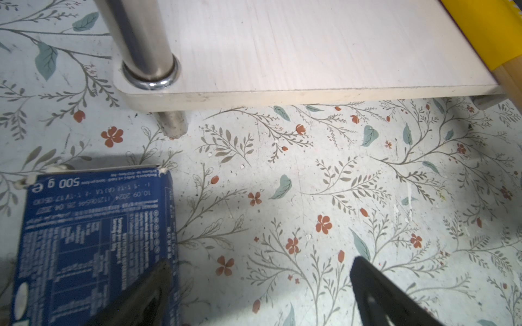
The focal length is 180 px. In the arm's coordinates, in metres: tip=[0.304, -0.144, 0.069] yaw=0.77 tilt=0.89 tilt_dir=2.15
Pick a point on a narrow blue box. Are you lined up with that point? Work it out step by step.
Narrow blue box: pixel (98, 226)
Spot straight below the gripper: (245, 259)
Error right in the image ≈ -0.089 m
Error up in the image ≈ 0.018 m
Image right, in the arm's axes = (cos(yaw), sin(yaw)) = (cos(0.77), sin(0.77)) = (0.718, 0.696)
Image up, in the arm's axes = (-sin(yaw), cos(yaw)) = (-0.696, 0.718)
Move = error right × image right + error up × image up = -0.089 × (0.718, 0.696) + 0.018 × (-0.696, 0.718) = (-0.076, -0.049) m
New position = tip + move = (0.304, -0.144) + (-0.076, -0.049) = (0.228, -0.193) m
Distance to move = √((-0.076)² + (-0.049)²) = 0.090 m
Lined up (within 0.02 m)? 0.090 ≥ 0.02, so no
